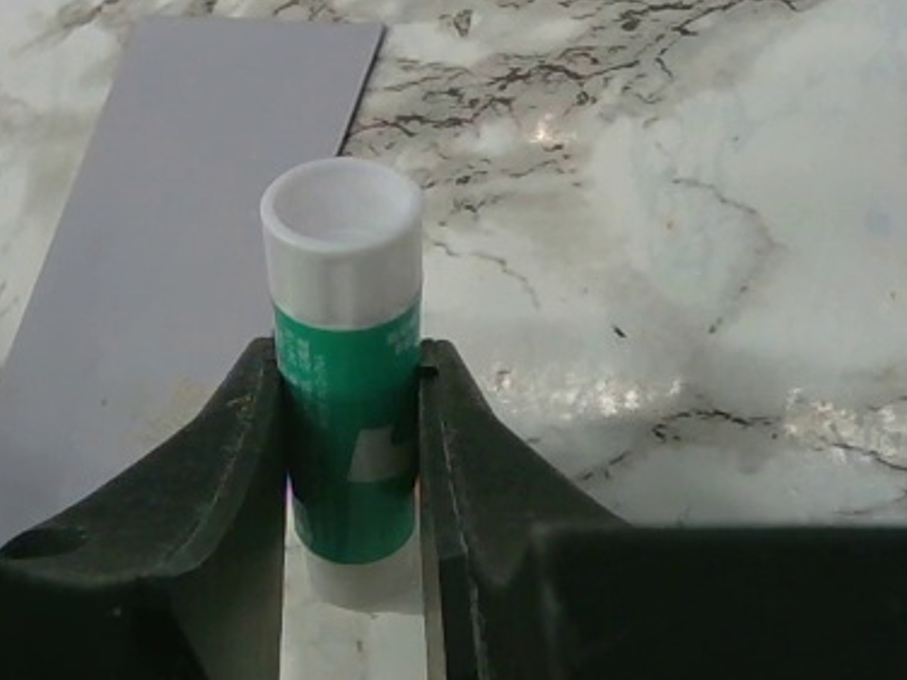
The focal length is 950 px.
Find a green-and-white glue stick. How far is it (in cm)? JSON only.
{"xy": [338, 218], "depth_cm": 11.2}
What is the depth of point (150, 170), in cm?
26.8
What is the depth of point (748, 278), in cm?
15.2
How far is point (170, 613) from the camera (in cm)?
6.7
